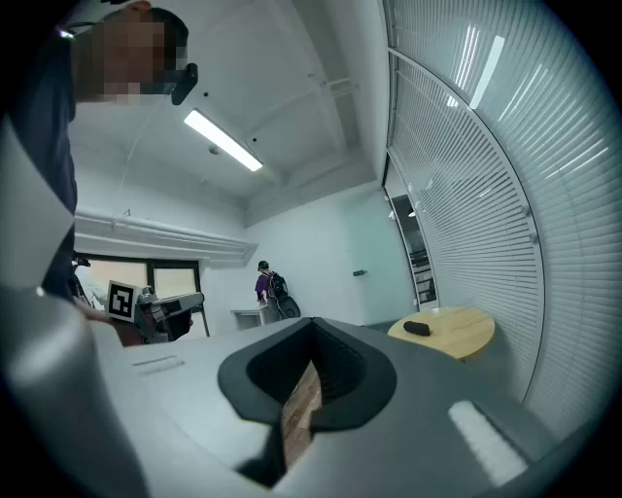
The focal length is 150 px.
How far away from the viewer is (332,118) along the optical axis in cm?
180.6

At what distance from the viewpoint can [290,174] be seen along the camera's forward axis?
2991mm

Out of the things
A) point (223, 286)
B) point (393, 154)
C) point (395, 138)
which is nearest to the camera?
point (395, 138)

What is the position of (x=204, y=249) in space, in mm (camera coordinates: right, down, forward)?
(-1900, 54, 2262)

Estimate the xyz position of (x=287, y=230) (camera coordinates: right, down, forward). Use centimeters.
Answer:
(-49.1, -32.3, 285.6)

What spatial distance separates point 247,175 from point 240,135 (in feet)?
3.12

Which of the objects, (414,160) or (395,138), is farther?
(395,138)

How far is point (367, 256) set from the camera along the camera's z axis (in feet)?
7.43

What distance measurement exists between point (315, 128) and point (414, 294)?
122.09 inches

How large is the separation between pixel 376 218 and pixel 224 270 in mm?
2972

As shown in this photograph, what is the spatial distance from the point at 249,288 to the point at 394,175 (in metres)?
3.76

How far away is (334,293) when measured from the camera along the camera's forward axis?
242.1cm

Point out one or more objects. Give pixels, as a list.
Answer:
- case [416,328]
- table [462,336]

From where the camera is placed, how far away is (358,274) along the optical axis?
2.22m

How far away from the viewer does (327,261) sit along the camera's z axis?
2.51m

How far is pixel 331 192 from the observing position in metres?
2.62

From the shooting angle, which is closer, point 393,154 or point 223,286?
point 393,154

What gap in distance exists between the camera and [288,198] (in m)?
2.94
